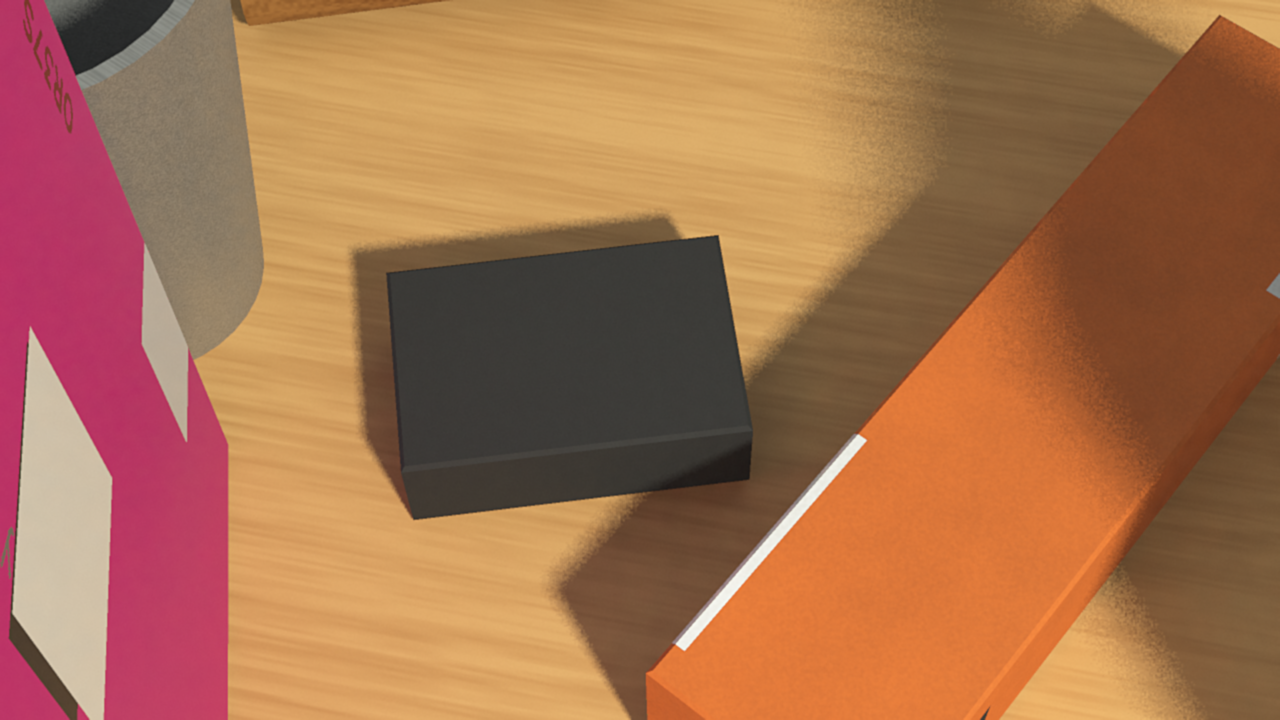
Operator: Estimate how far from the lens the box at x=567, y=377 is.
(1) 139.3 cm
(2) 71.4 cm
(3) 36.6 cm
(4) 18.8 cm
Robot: 3
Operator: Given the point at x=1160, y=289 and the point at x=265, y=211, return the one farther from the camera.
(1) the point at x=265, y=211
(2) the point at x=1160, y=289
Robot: 1
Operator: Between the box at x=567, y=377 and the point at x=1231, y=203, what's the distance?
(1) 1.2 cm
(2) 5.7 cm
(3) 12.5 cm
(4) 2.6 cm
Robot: 3
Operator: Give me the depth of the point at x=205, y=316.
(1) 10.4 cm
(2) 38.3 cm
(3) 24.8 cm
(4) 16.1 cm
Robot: 2
